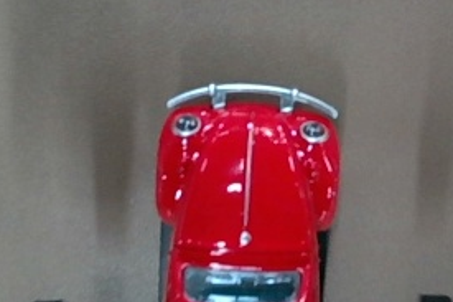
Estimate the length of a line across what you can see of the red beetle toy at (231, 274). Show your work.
Physical size ≈ 3.6 cm
Opposite edges: (163, 272), (321, 278)
Apparent size = √((321 - 163)² + (278 - 272)²) = 158 px
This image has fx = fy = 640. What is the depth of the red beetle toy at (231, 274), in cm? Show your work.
Depth = focal length × physical size / apparent size = 640 × 3.6 / 158 = 14.6 cm
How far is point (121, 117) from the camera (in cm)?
16.6
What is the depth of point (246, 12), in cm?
16.4
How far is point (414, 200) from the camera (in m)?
0.174
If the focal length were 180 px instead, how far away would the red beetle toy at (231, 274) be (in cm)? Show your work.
Depth = focal length × physical size / apparent size = 180 × 3.6 / 158 = 4.1 cm
